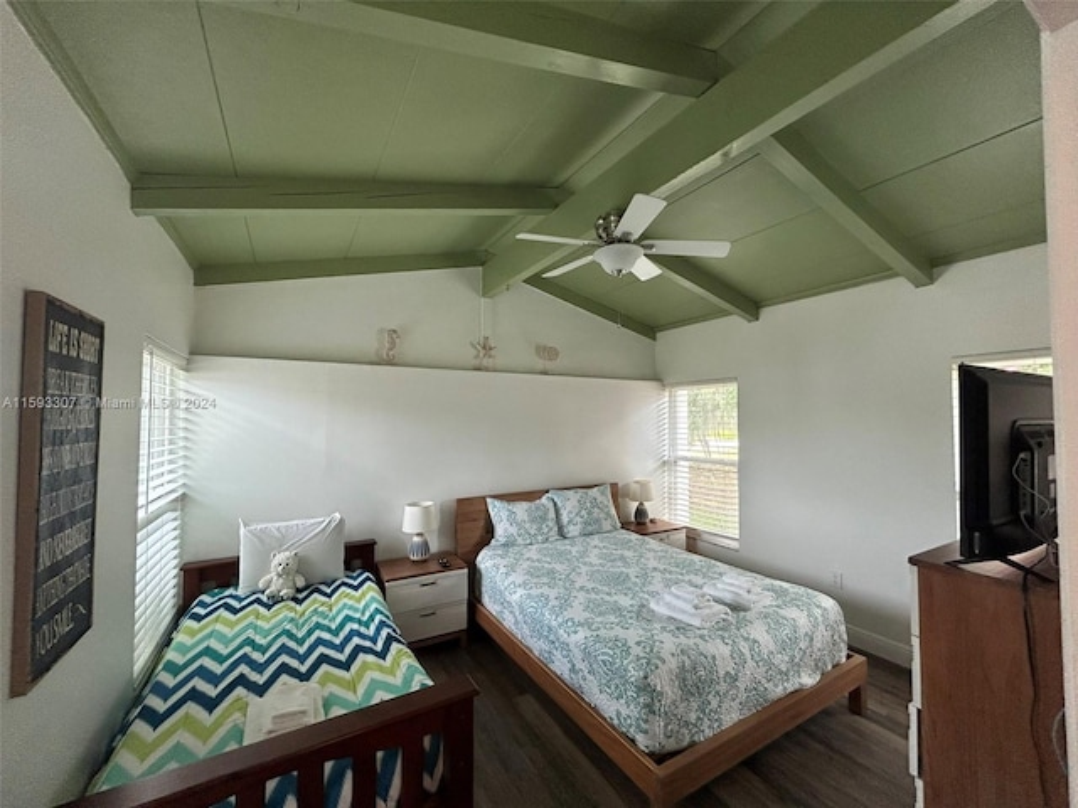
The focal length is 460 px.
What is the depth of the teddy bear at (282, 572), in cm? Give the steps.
Endpoints: (282, 550), (282, 600)
Actual span ≈ 28.4 cm
Span in the image = 600 - 550 = 50 px
Depth = focal length · actual span / span in the image = 460 · 28.4 / 50 = 261.3 cm
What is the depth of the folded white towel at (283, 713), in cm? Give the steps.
Endpoints: (244, 720), (322, 695)
Actual span ≈ 28.3 cm
Span in the image = √((322 - 244)² + (720 - 695)²) = 82 px
Depth = focal length · actual span / span in the image = 460 · 28.3 / 82 = 158.8 cm
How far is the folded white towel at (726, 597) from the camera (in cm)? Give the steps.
Endpoints: (704, 585), (755, 604)
Actual span ≈ 28.4 cm
Span in the image = √((755 - 704)² + (604 - 585)²) = 54 px
Depth = focal length · actual span / span in the image = 460 · 28.4 / 54 = 241.9 cm
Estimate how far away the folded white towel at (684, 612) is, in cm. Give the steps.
Endpoints: (649, 604), (726, 615)
Actual span ≈ 37.3 cm
Span in the image = √((726 - 649)² + (615 - 604)²) = 78 px
Depth = focal length · actual span / span in the image = 460 · 37.3 / 78 = 220.0 cm
